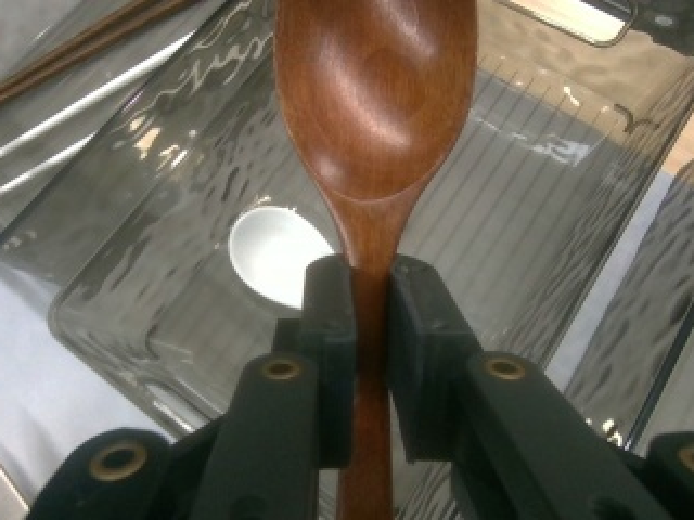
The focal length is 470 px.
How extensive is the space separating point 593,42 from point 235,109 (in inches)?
7.41

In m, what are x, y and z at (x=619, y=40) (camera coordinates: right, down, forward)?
(0.134, -0.109, 0.237)

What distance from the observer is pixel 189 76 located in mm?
206

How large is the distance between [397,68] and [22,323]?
25.2cm

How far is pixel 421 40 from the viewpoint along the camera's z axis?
0.250 feet

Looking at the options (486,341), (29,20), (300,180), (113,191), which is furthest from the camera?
(29,20)

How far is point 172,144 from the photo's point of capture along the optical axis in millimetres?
221

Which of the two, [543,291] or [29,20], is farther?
[29,20]

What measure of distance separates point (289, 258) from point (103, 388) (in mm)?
115

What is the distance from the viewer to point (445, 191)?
0.836ft

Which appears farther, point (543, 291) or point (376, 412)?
point (543, 291)

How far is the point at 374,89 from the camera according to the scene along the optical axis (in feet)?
0.253

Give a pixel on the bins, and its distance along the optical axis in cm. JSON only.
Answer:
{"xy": [560, 163], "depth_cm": 25.9}

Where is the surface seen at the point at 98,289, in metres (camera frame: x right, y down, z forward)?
(-0.096, 0.011, 0.178)

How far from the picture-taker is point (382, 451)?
0.087m

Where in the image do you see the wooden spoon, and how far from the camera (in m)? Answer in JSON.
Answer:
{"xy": [371, 107], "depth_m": 0.077}

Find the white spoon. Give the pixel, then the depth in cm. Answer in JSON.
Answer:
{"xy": [267, 256], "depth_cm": 22.7}

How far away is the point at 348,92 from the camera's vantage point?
0.077 meters

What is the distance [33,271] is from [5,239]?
1.22 inches

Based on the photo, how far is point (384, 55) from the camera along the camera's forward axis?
76 millimetres
